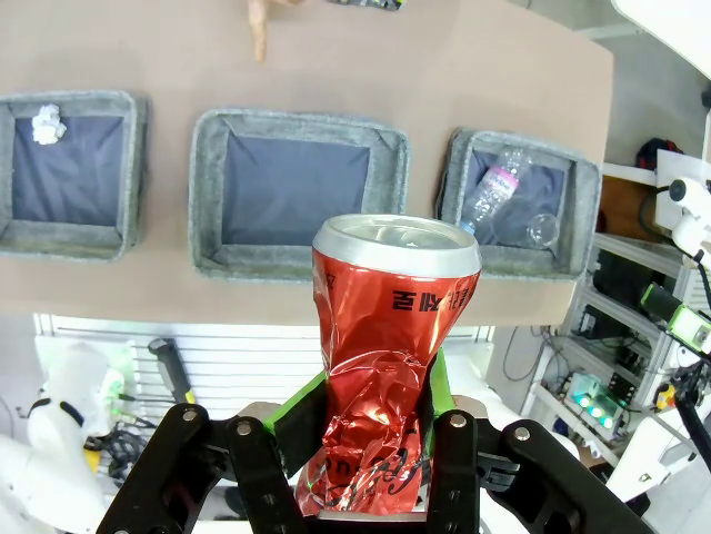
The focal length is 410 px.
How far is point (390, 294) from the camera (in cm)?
11.2
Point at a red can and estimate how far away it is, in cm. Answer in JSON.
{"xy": [396, 277], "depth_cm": 11.0}
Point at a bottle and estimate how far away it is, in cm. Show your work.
Pixel: (500, 183)
Edges: (481, 181), (508, 199)
Size in the image = √((508 − 481)² + (199 − 181)²) = 32 px
Actual size ≈ 5.1 cm
Depth = focal length × actual size / size in the image = 410 × 5.1 / 32 = 65.3 cm
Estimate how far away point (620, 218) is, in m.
1.65
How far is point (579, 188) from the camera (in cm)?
65.0
